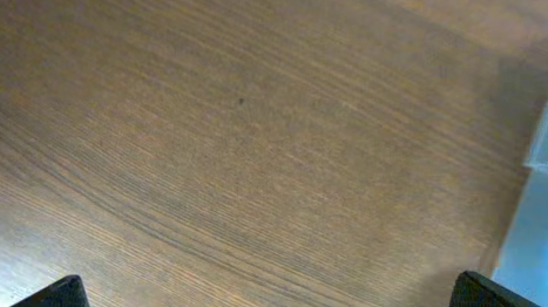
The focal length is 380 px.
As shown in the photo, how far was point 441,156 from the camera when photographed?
0.317 meters

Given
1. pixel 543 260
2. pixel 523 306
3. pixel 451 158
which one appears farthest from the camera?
pixel 451 158

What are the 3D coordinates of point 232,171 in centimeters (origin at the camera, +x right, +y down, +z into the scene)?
(-3.4, 1.5, 31.7)

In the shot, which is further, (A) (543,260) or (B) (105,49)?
(B) (105,49)

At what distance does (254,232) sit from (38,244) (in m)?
0.179

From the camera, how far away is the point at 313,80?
1.061ft

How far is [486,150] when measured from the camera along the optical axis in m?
0.318

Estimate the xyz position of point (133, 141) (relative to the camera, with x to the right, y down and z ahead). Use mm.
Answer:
(-118, -10, 319)

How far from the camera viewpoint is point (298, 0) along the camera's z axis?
330 mm

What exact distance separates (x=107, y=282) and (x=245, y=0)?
264 millimetres

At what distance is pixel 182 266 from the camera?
0.309 metres

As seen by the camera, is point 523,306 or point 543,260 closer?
point 523,306

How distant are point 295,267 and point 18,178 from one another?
24.2 cm

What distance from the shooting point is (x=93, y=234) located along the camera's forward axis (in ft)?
1.023

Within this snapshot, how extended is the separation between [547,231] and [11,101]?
444 mm

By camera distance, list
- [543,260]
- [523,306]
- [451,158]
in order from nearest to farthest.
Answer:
[523,306] < [543,260] < [451,158]

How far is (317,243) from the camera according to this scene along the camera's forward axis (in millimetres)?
311

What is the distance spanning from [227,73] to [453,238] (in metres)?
0.233

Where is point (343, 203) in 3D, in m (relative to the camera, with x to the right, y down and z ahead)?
(0.057, 0.041, 0.314)

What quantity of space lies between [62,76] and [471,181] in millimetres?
356

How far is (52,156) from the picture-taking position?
0.318m

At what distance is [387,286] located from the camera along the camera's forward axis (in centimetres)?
30.8
